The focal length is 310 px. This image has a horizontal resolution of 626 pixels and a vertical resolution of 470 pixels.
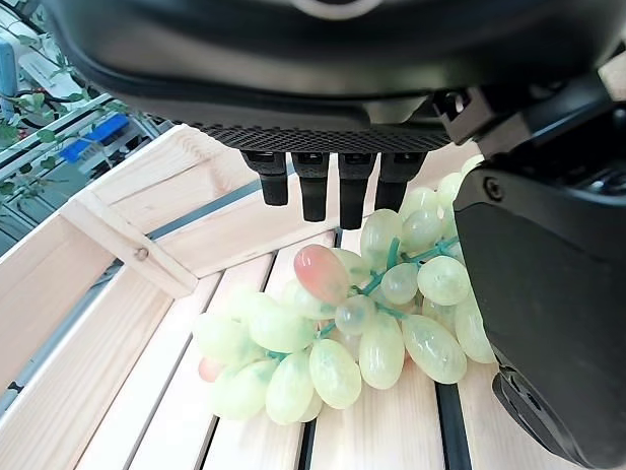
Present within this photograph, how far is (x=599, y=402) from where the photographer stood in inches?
2.33

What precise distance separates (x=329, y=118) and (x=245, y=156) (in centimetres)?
5.3

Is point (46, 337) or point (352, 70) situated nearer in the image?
point (352, 70)

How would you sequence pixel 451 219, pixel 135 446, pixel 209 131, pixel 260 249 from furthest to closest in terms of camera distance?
pixel 260 249
pixel 135 446
pixel 451 219
pixel 209 131

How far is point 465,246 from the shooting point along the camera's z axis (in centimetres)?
7.5

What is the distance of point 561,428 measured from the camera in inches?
2.81

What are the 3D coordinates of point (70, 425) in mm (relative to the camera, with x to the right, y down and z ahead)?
(-181, 143, 237)

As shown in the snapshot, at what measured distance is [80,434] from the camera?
23.8 cm

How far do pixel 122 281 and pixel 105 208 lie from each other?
0.072 m

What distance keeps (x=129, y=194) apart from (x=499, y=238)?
0.327m

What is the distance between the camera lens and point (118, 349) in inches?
11.02

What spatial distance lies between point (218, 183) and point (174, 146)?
4.5 cm

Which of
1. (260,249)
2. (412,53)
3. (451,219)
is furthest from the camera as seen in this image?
(260,249)

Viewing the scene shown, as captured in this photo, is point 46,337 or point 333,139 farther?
point 46,337

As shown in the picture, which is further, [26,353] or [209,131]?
[26,353]

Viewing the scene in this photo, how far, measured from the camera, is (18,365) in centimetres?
23.0

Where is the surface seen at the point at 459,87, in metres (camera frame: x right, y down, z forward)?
(0.025, -0.025, 0.053)

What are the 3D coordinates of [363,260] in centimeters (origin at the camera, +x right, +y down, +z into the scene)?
(2.6, 1.3, 15.8)

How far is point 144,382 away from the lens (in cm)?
26.4

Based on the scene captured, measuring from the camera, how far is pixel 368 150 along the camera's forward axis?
3.39 inches

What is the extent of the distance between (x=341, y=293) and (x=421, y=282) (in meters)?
0.036

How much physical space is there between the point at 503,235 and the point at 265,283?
237mm

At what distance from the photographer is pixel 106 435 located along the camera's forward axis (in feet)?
0.789
